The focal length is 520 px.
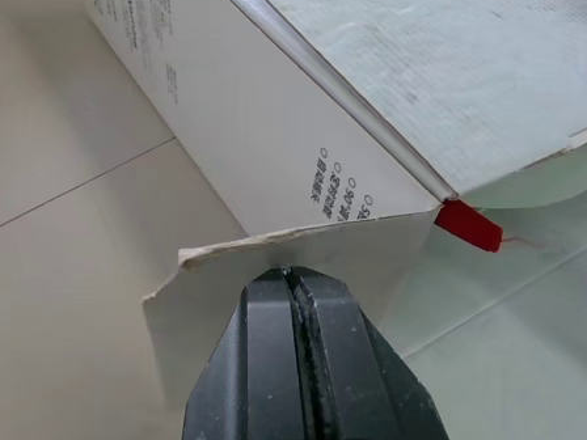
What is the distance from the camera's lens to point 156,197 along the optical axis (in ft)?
0.639

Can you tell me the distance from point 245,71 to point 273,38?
0.017m

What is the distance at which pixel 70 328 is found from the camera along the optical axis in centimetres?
15.4

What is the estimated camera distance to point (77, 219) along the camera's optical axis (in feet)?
0.600

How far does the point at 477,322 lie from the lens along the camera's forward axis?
0.174 m

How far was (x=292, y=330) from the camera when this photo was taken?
0.235 feet

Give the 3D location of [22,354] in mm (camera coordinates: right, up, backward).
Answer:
(-80, -40, -146)

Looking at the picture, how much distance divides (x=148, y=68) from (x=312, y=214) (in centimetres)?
10.8

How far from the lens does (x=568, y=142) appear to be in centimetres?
11.2

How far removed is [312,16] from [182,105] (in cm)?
7.4

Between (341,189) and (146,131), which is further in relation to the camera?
(146,131)

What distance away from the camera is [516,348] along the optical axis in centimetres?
16.9

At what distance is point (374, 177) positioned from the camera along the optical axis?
112 millimetres

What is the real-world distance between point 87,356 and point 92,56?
0.158 meters

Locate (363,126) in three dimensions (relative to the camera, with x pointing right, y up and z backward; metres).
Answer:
(0.014, 0.019, -0.111)

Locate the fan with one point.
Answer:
(550, 180)

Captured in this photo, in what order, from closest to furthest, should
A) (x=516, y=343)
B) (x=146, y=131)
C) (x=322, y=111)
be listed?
(x=322, y=111) < (x=516, y=343) < (x=146, y=131)

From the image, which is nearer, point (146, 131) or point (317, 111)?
point (317, 111)
